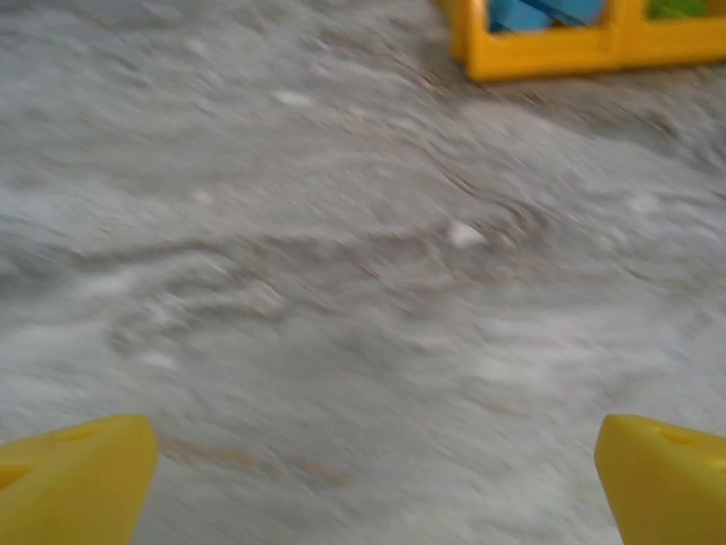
To face the orange bin @ (626, 40) head-on, the hand should translate 19.1 cm right and 8.7 cm up.
The estimated depth of the orange bin @ (626, 40) from the camera is 33.5 cm.
